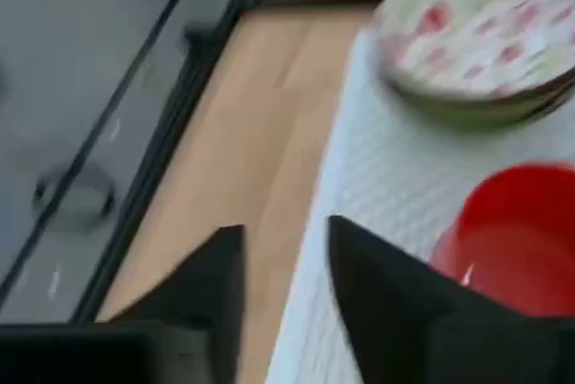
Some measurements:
Query: Would the plain red mini bowl at 543,244 sit on the right once the photo is rotated through 180 degrees?
Result: no
Query: To tow the patterned bowl at 496,22 closer to the centre of the photo, which side of it should the rope be tied to, right or left?
Result: left
Query: Gust hitting the patterned bowl at 496,22 on its centre-facing side: would it move left or right in the photo?
Result: right
Query: From the point of view of a person staring straight into this camera, is the plain red mini bowl at 543,244 toward their left or right?
Result: left
